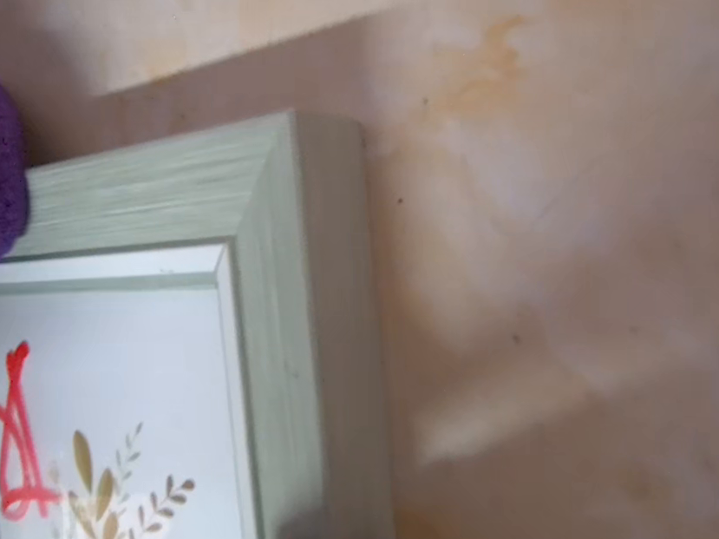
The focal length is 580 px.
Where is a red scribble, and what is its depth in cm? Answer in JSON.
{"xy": [12, 413], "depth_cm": 15.1}
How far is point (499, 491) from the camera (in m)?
0.094
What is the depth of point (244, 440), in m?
0.096
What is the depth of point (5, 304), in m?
0.146
